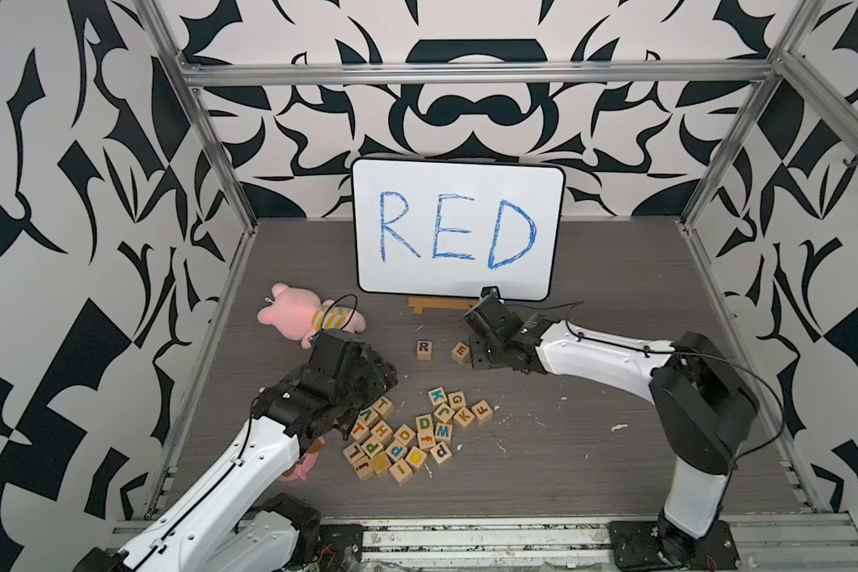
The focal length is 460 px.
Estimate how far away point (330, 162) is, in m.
1.14
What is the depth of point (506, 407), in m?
0.91
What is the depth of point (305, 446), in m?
0.57
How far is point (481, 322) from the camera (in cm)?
73.6
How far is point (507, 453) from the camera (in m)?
0.86
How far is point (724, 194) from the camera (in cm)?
114.3
